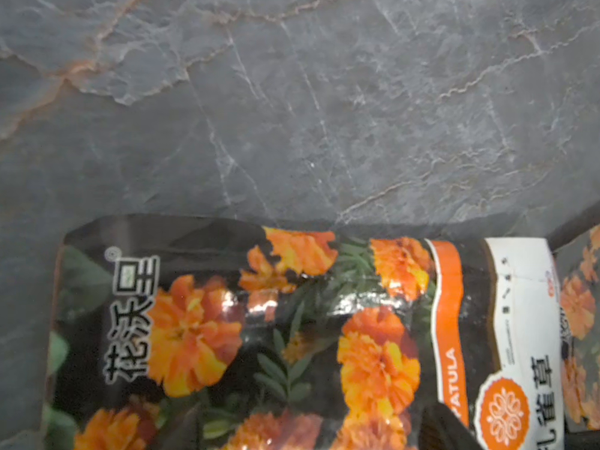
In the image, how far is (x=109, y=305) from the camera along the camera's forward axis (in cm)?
9.0

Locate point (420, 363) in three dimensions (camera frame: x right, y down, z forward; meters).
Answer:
(0.037, 0.039, 0.124)

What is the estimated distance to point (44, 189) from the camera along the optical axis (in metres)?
0.089

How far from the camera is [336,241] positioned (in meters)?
0.117

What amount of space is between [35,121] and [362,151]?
88mm

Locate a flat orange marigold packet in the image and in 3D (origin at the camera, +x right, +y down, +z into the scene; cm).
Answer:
(299, 318), at (0.0, 2.3, 10.8)

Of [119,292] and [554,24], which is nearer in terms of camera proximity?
[119,292]

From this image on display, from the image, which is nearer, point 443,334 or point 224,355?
point 224,355

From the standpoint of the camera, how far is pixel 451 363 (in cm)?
12.9

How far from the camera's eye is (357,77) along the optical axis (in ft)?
0.420

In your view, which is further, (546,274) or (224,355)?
(546,274)

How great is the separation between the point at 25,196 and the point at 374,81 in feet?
0.336

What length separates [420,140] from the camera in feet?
0.461

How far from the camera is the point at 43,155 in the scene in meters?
0.089

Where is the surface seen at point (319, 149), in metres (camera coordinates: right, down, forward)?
(0.006, -0.022, 0.121)

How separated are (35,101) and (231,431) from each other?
84 millimetres

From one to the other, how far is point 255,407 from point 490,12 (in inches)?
6.47

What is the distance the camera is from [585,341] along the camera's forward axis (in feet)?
0.587
